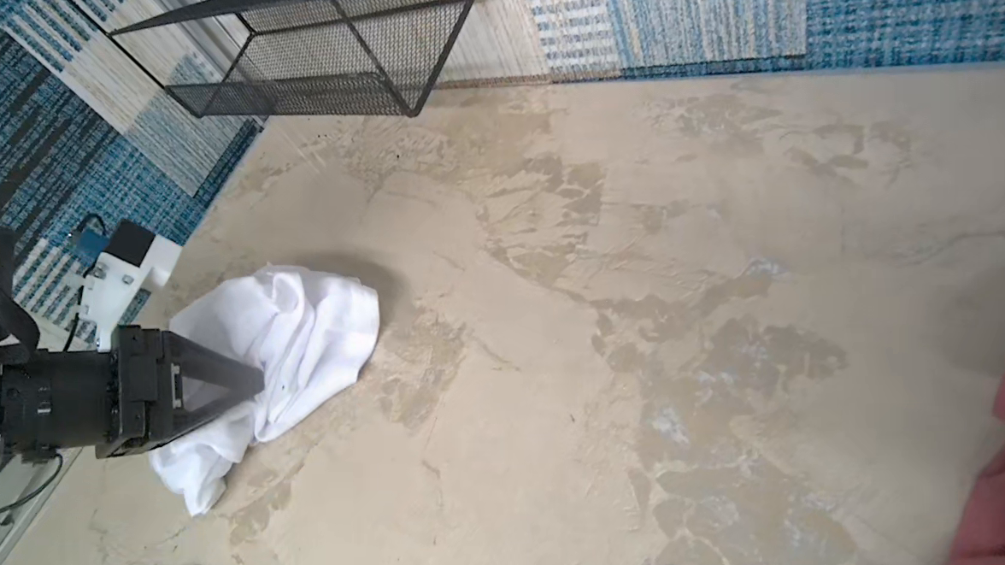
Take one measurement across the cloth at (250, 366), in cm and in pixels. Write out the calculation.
True span: about 12.0 cm
Edges: (195, 302), (299, 422)
Span in the image = sqrt((299 - 195)^2 + (422 - 302)^2) = 159 px
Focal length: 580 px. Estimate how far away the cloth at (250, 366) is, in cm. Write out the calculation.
Distance = focal length * true span / span in the image = 580 * 12.0 / 159 = 43.8 cm
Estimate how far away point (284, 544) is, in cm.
39.1
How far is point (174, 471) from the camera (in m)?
0.422
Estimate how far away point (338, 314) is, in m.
0.440
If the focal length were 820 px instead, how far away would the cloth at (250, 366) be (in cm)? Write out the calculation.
Distance = focal length * true span / span in the image = 820 * 12.0 / 159 = 61.9 cm
